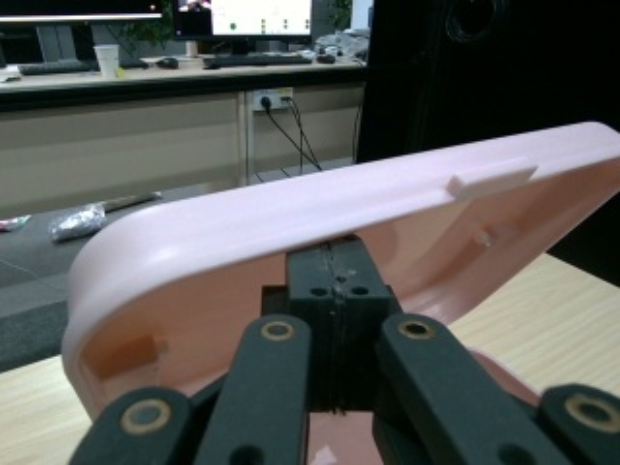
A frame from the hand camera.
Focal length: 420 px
How far does the spot at pixel 442,70 lie from the point of view of this shot?
A: 1.29 m
B: 0.85 m
A
How far does the spot at pixel 258,55 lie from the point of view of this shot?
A: 0.42 m
B: 3.57 m
C: 0.86 m
D: 1.75 m
D
How far does the spot at pixel 508,359 lie from the point of view of this shot?
A: 0.82 m
B: 0.44 m
C: 0.13 m
D: 0.24 m
B
How far does the spot at pixel 4,194 lie from the point of view of this shot?
A: 0.69 m
B: 1.28 m
B
